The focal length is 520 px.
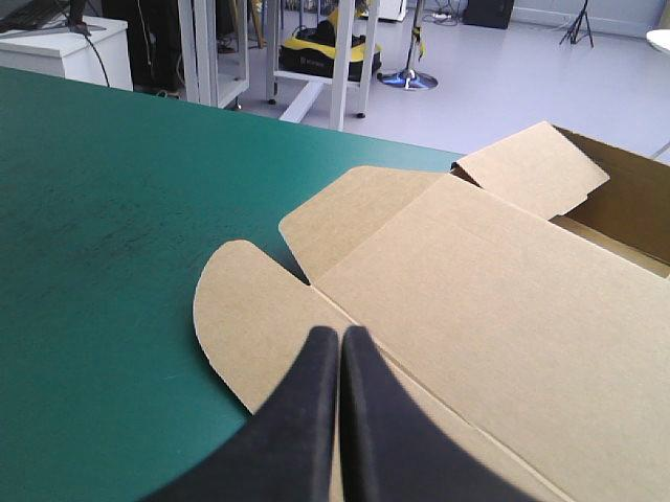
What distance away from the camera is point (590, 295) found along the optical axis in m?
0.372

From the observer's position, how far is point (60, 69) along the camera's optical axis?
1.333 meters

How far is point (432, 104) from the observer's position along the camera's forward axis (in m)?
2.226

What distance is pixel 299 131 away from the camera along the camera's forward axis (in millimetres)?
791

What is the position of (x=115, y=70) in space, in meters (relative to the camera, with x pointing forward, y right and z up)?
(1.569, -0.656, 0.471)

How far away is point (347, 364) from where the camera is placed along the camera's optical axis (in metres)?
0.099

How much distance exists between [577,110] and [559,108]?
0.268 feet

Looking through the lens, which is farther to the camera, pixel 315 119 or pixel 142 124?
pixel 315 119

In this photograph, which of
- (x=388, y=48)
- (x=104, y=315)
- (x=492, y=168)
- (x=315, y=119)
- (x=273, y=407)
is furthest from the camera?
(x=388, y=48)

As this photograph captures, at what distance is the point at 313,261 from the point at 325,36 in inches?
69.55

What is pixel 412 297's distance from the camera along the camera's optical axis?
0.388 m

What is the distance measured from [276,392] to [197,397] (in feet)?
1.020

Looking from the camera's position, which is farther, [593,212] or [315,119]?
[315,119]

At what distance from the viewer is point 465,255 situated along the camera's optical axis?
410mm

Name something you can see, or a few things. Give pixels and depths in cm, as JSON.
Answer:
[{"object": "lid", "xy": [471, 294], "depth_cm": 38.3}]

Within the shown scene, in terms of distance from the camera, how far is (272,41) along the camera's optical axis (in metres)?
2.000

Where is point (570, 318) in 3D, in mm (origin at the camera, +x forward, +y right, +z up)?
(361, 164, -64)

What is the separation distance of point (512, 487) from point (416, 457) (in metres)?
0.013
